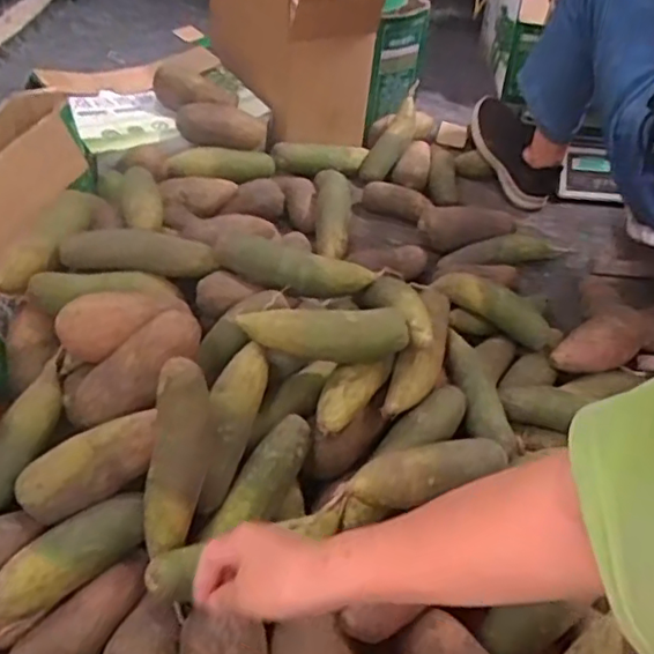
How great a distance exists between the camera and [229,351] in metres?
0.807

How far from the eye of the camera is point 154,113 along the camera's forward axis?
4.178 ft

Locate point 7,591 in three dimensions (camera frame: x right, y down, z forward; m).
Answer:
(-0.292, 0.242, 0.631)

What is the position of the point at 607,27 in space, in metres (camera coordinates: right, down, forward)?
(0.402, -0.430, 0.989)

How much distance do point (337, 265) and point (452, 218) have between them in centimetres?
40.1

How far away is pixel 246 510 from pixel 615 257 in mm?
856

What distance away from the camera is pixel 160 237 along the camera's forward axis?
88.2cm

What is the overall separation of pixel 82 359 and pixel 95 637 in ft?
0.982

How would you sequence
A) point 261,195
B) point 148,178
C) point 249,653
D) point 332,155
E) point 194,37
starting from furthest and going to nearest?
1. point 194,37
2. point 332,155
3. point 261,195
4. point 148,178
5. point 249,653

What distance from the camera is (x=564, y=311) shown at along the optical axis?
1.163 meters

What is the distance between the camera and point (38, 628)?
650 mm

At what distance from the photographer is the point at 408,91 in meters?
1.434

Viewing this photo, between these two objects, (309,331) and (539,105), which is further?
(539,105)

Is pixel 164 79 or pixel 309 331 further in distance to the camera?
pixel 164 79

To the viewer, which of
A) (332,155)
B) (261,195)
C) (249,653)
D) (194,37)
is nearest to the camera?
(249,653)

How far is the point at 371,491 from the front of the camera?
0.688 m

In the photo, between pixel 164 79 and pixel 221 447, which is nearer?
pixel 221 447

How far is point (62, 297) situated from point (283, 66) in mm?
774

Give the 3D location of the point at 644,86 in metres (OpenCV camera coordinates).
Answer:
(0.441, -0.335, 0.959)

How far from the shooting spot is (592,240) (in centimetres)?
131.0

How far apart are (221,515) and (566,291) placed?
74.5 centimetres

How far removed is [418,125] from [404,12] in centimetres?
21.7

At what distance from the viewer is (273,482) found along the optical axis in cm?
72.6
